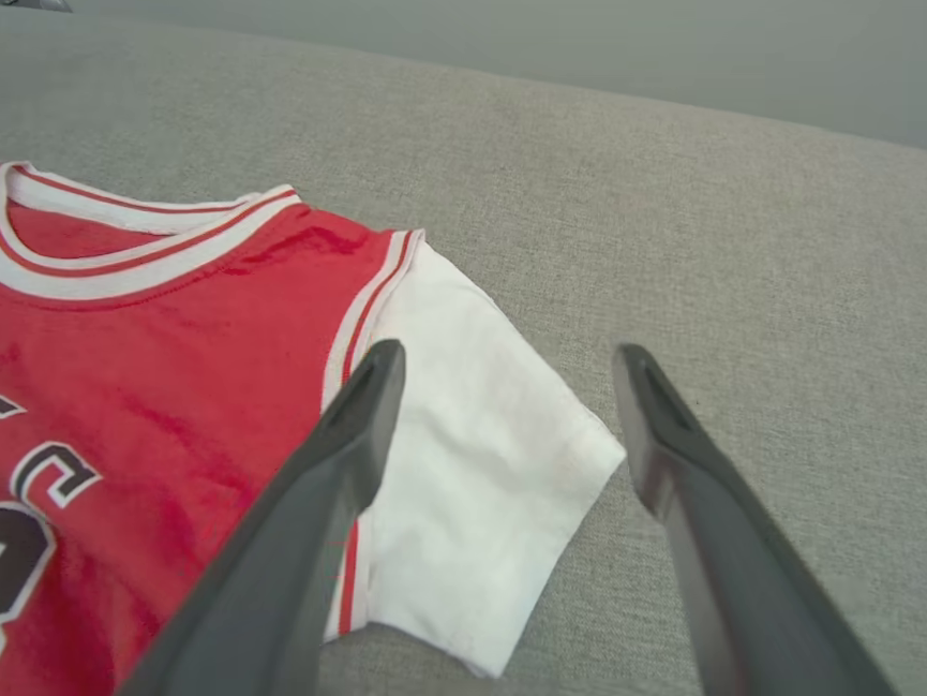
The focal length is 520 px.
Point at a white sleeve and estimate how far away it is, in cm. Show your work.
Pixel: (507, 456)
Edge pixels: (369, 620), (525, 342)
Size in the image = √((525 − 369)² + (620 − 342)²) = 319 px
True size ≈ 10.7 cm
Distance = focal length × true size / size in the image = 520 × 10.7 / 319 = 17.4 cm
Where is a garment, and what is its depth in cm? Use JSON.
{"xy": [84, 345], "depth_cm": 20.7}
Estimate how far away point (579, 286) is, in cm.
24.7
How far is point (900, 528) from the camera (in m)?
0.191
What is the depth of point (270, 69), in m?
0.353
